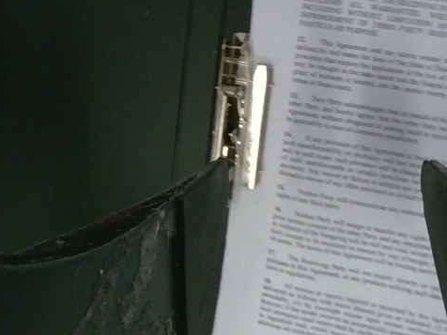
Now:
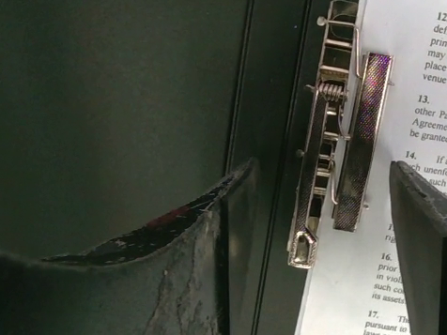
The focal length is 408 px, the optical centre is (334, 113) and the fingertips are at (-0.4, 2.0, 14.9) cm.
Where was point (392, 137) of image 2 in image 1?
[274, 121]
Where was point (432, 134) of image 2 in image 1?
[301, 120]
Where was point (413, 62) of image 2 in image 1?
[284, 70]
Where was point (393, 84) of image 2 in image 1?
[273, 85]
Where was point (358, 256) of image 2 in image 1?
[258, 207]
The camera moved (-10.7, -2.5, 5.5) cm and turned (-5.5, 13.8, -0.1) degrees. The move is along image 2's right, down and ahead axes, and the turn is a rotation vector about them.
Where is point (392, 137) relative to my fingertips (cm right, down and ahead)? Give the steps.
In image 1: (274, 121)
Lens distortion: small
Without the rotation = (274, 121) rotated by (5.5, -13.8, 0.1) degrees = (167, 81)
Shift in x = 167 - 392 = -225 px
Pixels from centre = 167 - 334 = -167 px
Depth = (focal length * move right - pixels from centre * move ahead) / shift = (408 * (-10.7) - (-167) * 5.5) / (-225) = (-4365.6 - (-918.5)) / (-225) = -3447.1 / (-225) = 15.3 cm
Right of the camera = (x - centre x) * depth / focal length = (392 - 334) * 15.3 / 408 = 2.2 cm
Down from the camera = (y - centre y) * depth / focal length = (137 - 113) * 15.3 / 408 = 0.9 cm
Offset = (right, down, depth) - fingertips = (2.2, 0.9, 15.3) - (-0.4, 2.0, 14.9) = (2.6, -1.1, 0.4) cm
Between the fingers? maybe
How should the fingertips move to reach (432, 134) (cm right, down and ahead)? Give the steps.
In image 1: (301, 120)
Lens distortion: small
Without the rotation = (301, 120) rotated by (5.5, -13.8, 0.1) degrees = (198, 80)
Shift in x = 198 - 432 = -234 px
Pixels from centre = 198 - 334 = -136 px
Depth = (focal length * move right - pixels from centre * move ahead) / shift = (408 * (-10.7) - (-136) * 5.5) / (-234) = (-4365.6 - (-748)) / (-234) = -3617.6 / (-234) = 15.5 cm
Right of the camera = (x - centre x) * depth / focal length = (432 - 334) * 15.5 / 408 = 3.7 cm
Down from the camera = (y - centre y) * depth / focal length = (134 - 113) * 15.5 / 408 = 0.8 cm
Offset = (right, down, depth) - fingertips = (3.7, 0.8, 15.5) - (-0.4, 2.0, 14.9) = (4.1, -1.2, 0.6) cm
Between the fingers? maybe
